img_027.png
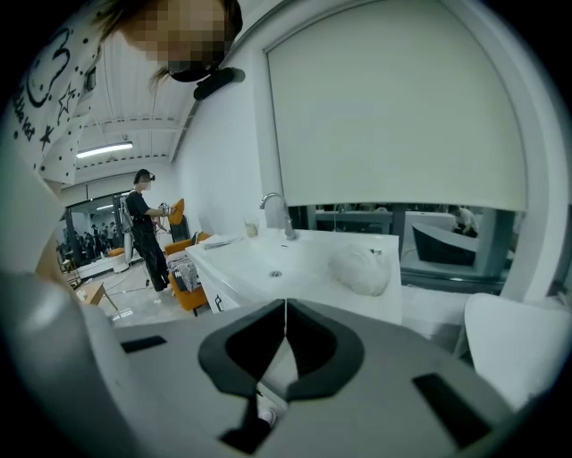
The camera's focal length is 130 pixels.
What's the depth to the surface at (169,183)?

364.3 cm.

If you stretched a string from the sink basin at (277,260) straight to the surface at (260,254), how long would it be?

12.8 cm.

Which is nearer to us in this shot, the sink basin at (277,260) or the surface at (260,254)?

The sink basin at (277,260).

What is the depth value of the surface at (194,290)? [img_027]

98.3 cm.

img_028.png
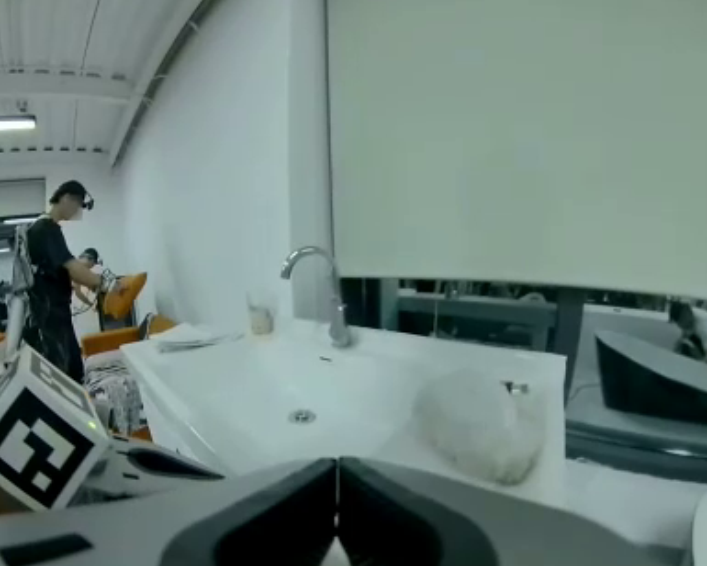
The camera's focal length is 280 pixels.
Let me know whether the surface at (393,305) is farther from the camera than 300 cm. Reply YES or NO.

NO.

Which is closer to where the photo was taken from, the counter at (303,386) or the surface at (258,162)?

The counter at (303,386).

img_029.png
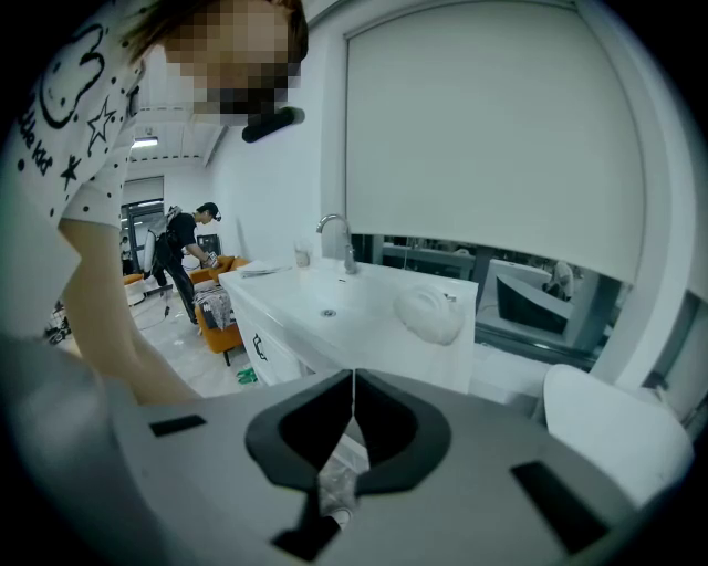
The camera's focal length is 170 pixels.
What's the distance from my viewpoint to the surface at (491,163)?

45.8 cm.

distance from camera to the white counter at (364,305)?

51.3 cm.

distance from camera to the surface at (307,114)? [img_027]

71.3 cm.

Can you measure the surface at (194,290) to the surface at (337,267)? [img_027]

122.6 cm.

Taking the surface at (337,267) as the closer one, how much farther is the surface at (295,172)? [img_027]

54.1 cm.

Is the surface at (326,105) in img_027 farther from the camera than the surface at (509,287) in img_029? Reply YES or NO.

NO.

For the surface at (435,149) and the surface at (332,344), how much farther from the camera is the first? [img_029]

29.2 cm.

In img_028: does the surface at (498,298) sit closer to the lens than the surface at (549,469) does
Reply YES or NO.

NO.

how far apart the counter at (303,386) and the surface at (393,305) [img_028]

88.9 cm.

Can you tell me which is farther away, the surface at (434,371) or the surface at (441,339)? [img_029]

The surface at (441,339).

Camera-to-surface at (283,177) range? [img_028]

86.9 cm.

